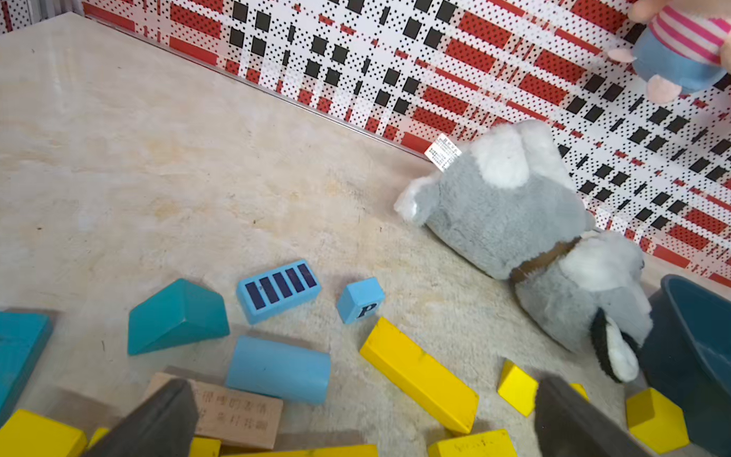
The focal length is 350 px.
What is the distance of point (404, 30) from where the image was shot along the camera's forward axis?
1.487 ft

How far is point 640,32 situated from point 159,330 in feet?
1.929

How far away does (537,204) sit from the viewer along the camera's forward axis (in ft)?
1.085

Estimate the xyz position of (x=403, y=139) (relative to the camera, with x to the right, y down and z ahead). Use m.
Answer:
(0.061, -0.136, 0.563)

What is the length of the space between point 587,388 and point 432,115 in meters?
0.369

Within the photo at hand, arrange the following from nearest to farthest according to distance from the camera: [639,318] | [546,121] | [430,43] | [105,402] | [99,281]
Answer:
[105,402]
[99,281]
[639,318]
[430,43]
[546,121]

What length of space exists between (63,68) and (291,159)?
0.249 m

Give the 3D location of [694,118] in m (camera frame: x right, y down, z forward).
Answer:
(0.466, -0.147, 0.496)

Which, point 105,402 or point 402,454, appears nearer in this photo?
point 105,402

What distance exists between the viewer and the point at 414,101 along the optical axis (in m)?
0.521

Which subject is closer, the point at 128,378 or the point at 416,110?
the point at 128,378

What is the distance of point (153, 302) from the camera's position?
0.230 m

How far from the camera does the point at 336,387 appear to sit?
258 millimetres

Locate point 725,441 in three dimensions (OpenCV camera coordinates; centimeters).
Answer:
(31.0, 17.0, 32.5)

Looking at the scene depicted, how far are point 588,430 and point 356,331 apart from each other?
0.731ft

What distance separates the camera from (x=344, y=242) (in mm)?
348

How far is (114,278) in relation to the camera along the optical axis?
0.245 m

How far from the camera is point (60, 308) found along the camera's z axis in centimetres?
22.2

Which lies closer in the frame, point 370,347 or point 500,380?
point 370,347

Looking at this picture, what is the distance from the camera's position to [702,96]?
1.555 ft

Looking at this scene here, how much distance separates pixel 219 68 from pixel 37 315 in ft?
1.322

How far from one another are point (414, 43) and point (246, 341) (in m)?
0.408

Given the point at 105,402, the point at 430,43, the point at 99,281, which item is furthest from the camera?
the point at 430,43
